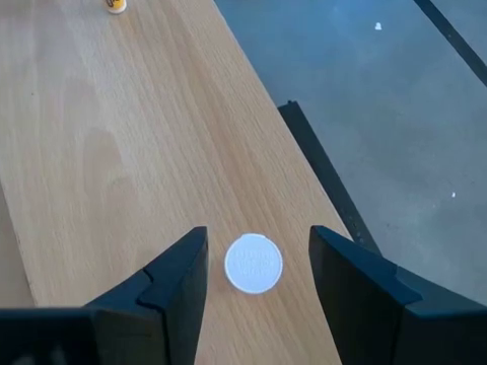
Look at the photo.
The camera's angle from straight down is 18°.
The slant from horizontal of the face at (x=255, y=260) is 2°.
